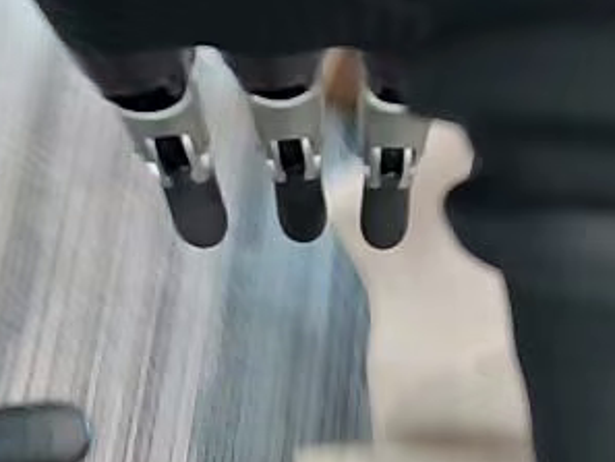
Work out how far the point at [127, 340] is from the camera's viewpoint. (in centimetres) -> I'd estimate 59.9 centimetres.
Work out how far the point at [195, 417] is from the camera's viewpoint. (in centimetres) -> I'd estimate 58.9 centimetres.
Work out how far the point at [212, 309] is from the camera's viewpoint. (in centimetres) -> I'd estimate 63.4 centimetres.
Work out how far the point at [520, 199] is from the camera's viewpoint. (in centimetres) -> I'd estimate 6.5 centimetres.
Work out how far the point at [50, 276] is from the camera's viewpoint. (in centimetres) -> I'd estimate 60.0 centimetres.
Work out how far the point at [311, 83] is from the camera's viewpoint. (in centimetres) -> I'd estimate 14.3 centimetres.
